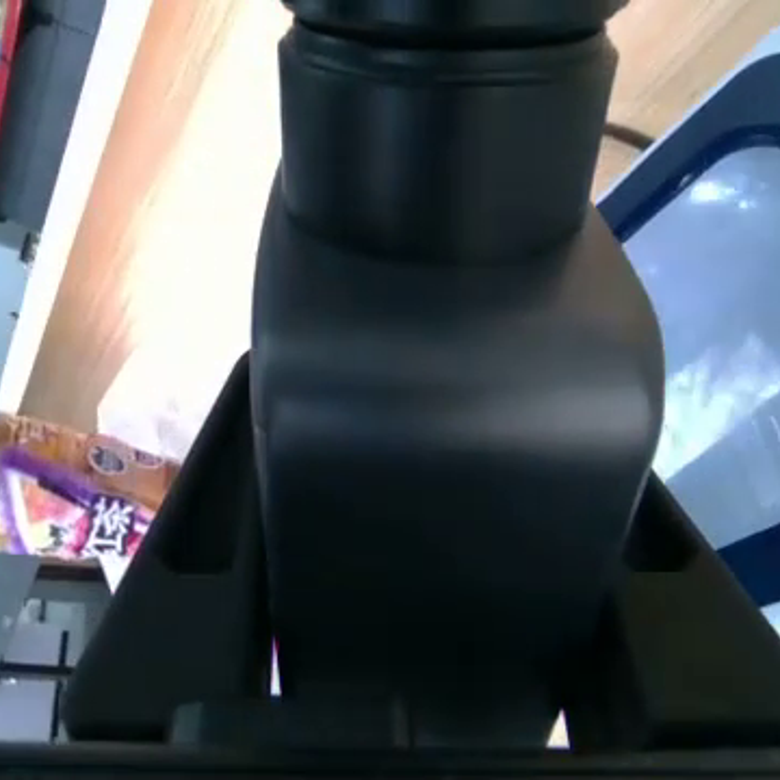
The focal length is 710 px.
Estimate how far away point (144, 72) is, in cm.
40.1
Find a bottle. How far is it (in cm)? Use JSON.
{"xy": [16, 488], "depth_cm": 31.7}
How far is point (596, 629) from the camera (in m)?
0.081
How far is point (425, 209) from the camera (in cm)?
6.3
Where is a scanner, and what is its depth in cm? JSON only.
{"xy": [443, 326], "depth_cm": 6.1}
